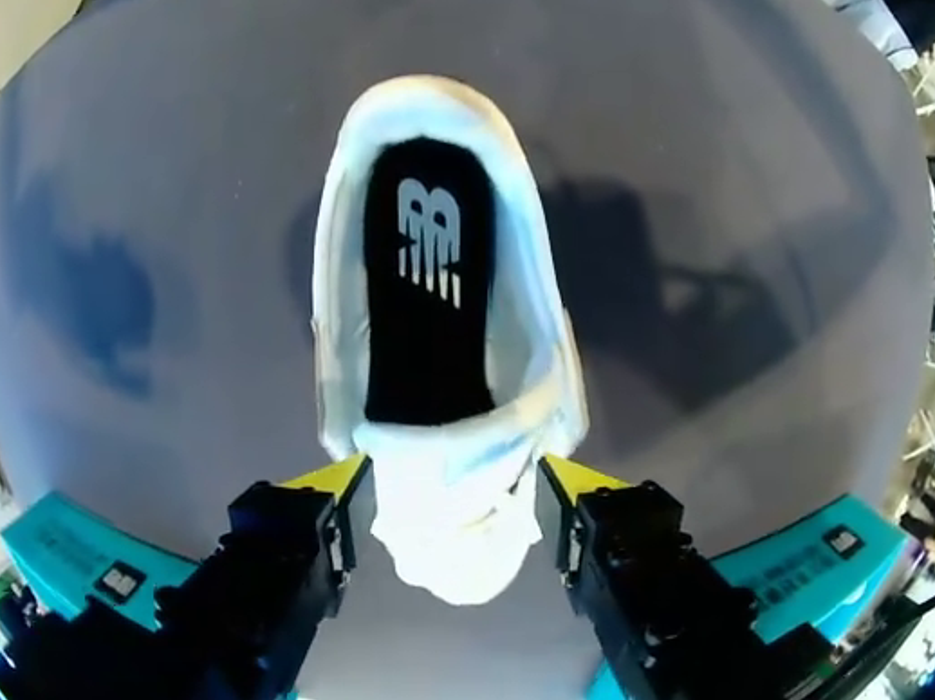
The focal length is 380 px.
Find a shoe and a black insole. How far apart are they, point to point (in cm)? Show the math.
Shoe: pixel (446, 349), depth: about 18.1 cm
Black insole: pixel (430, 217), depth: about 17.0 cm
Offset in the image plane: about 6.1 cm
Depth offset = 18.1 - 17.0 = 1.1 cm
Distance = sqrt(offset in the image plane^2 + depth offset^2) = sqrt(6.1^2 + 1.1^2) = 6.2 cm
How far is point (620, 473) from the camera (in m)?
0.238
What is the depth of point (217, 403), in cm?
22.9
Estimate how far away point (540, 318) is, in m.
0.134
